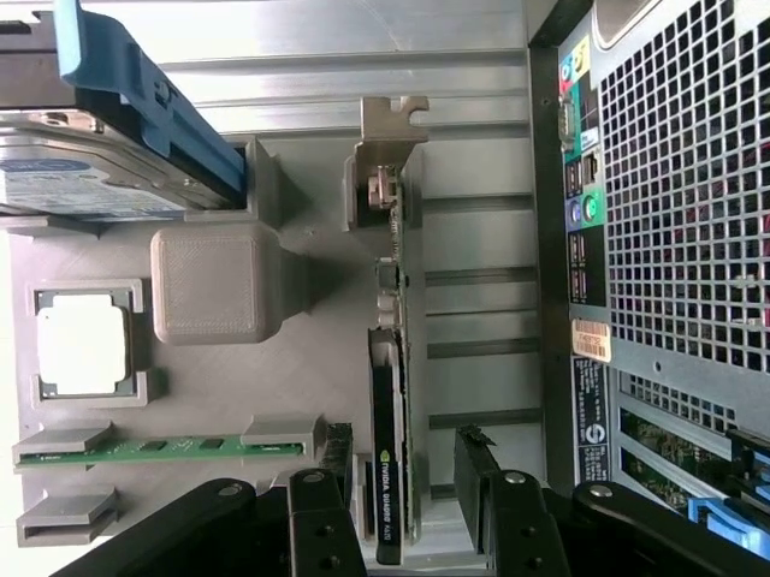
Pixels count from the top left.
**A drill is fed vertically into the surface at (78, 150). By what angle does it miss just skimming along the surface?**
1°

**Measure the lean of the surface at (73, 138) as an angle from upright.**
3°

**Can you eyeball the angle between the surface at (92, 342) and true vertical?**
90°

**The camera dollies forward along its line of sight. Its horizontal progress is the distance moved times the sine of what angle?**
3°

